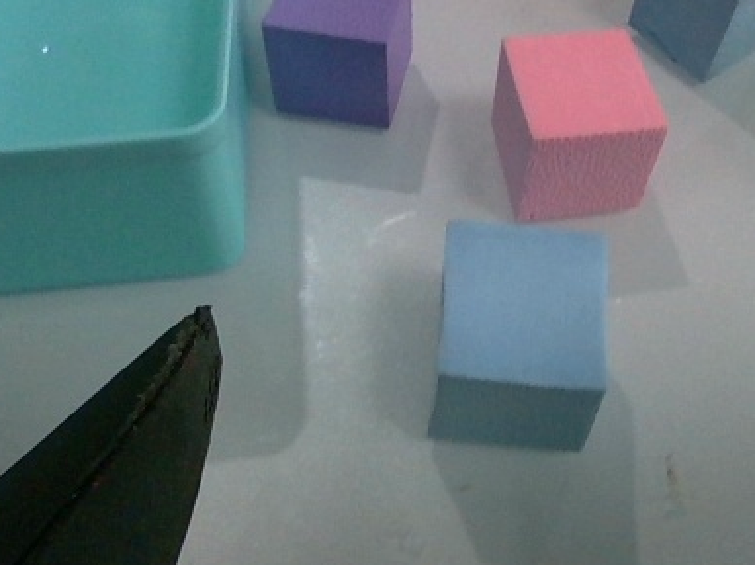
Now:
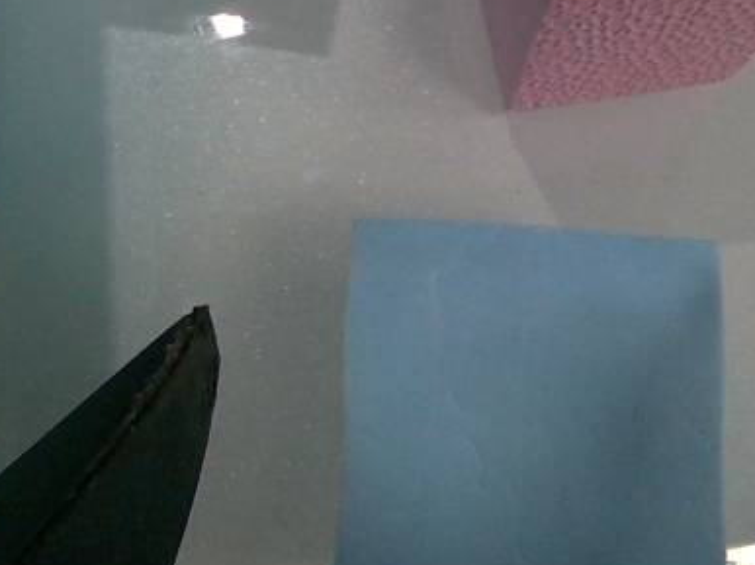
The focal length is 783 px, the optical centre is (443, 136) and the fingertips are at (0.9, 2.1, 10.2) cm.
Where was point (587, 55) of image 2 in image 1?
[554, 180]
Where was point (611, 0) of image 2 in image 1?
[560, 144]
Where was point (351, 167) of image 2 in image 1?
[431, 248]
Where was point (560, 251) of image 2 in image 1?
[537, 237]
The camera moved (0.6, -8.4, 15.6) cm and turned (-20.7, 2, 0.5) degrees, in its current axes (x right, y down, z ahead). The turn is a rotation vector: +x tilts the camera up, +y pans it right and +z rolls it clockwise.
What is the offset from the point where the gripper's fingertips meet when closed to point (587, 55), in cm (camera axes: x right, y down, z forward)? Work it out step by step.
Same point in image 1: (554, 180)
Lens distortion: small
Corrected for the turn = (554, 180) rotated by (20.7, -2, -0.5) degrees = (530, -111)
Disparity in y = -111 - 55 = -166 px
Pixels from centre = -111 - 136 = -247 px
Depth = (focal length * move down - pixels from centre * move ahead) / disparity = (783 * (-8.4) - (-247) * 15.6) / (-166) = (-6577.2 - (-3853.2)) / (-166) = -2724 / (-166) = 16.4 cm
Right of the camera = (x - centre x) * depth / focal length = (587 - 443) * 16.4 / 783 = 3.0 cm
Down from the camera = (y - centre y) * depth / focal length = (55 - 136) * 16.4 / 783 = -1.7 cm
From the fingertips = (right, down, depth) - fingertips = (3.0, -1.7, 16.4) - (0.9, 2.1, 10.2) = (2.1, -3.8, 6.2) cm
Would closing now pinch that exact spot? no
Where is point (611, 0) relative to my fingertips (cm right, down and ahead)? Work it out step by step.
Same point in image 1: (560, 144)
Lens distortion: small
Corrected for the turn = (560, 144) rotated by (20.7, -2, -0.5) degrees = (537, -151)
Disparity in y = -151 - 0 = -151 px
Pixels from centre = -151 - 136 = -287 px
Depth = (focal length * move down - pixels from centre * move ahead) / disparity = (783 * (-8.4) - (-287) * 15.6) / (-151) = (-6577.2 - (-4477.2)) / (-151) = -2100 / (-151) = 13.9 cm
Right of the camera = (x - centre x) * depth / focal length = (611 - 443) * 13.9 / 783 = 3.0 cm
Down from the camera = (y - centre y) * depth / focal length = (0 - 136) * 13.9 / 783 = -2.4 cm
From the fingertips = (right, down, depth) - fingertips = (3.0, -2.4, 13.9) - (0.9, 2.1, 10.2) = (2.1, -4.5, 3.7) cm
Would closing now pinch that exact spot? no
